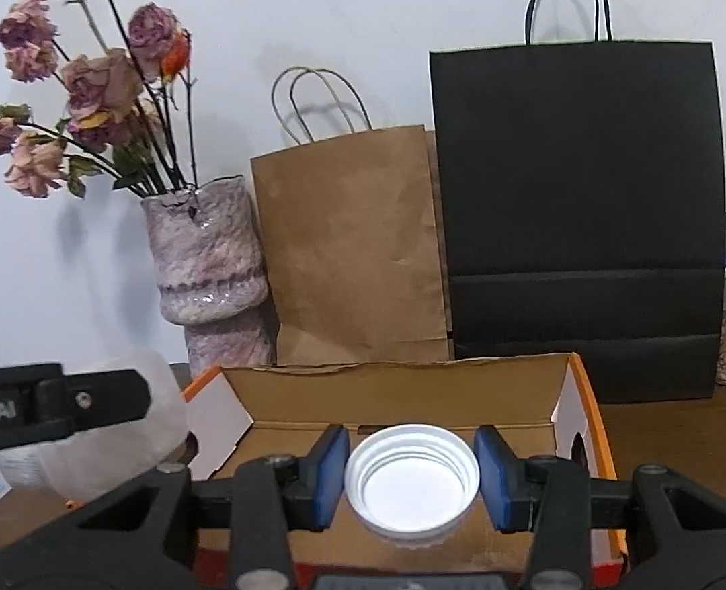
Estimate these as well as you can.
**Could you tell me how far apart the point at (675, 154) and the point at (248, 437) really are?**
My estimate is 46.4 cm.

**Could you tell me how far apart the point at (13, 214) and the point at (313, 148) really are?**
My estimate is 67.8 cm.

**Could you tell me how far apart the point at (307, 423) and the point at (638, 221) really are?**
My estimate is 35.2 cm.

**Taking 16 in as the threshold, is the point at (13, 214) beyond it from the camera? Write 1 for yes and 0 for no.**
1

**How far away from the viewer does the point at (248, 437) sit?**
Maybe 46.3 cm.

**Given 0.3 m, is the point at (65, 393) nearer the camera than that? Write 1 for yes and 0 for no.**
1

